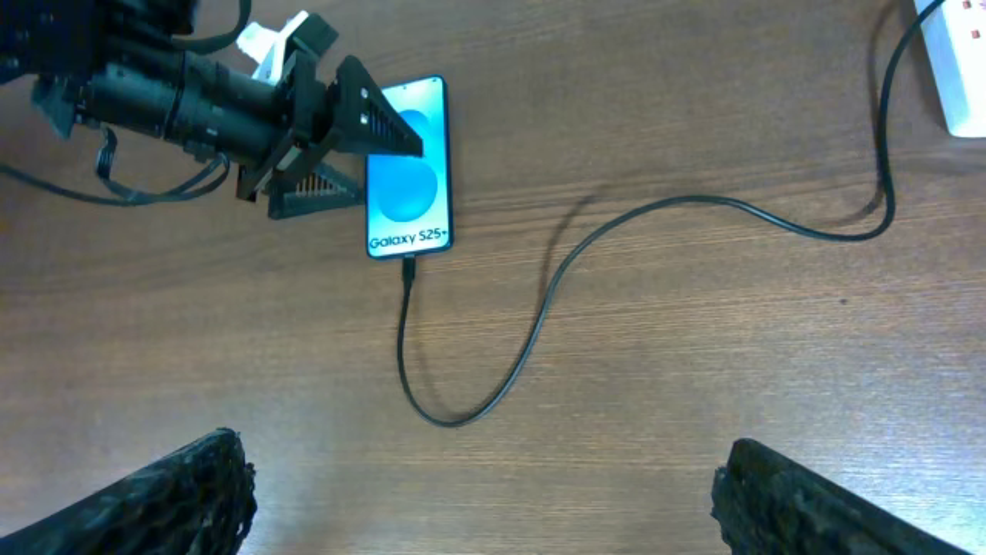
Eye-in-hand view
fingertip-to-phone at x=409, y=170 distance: 35.8 cm
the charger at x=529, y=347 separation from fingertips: 27.8 cm
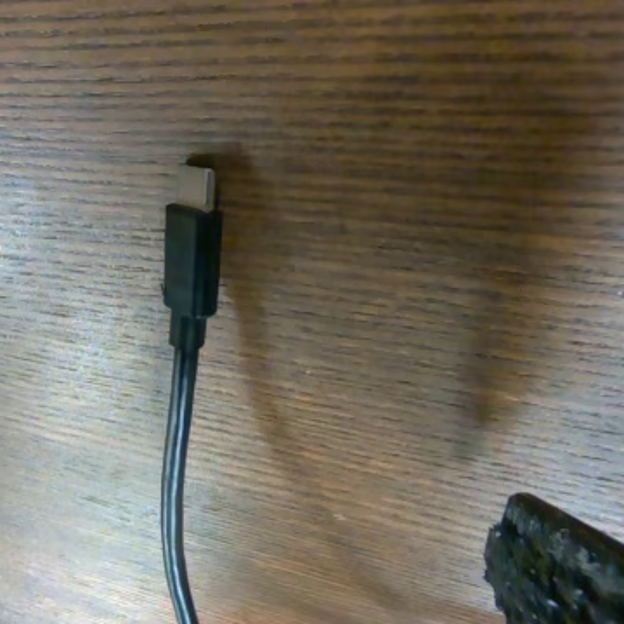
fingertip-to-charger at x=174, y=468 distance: 2.2 cm
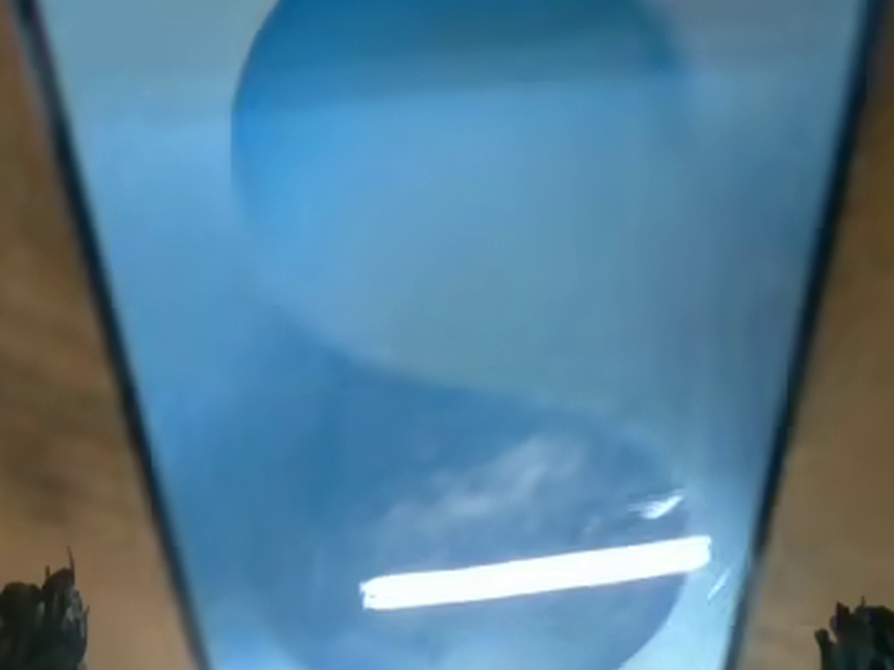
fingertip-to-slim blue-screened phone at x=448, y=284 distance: 4.3 cm
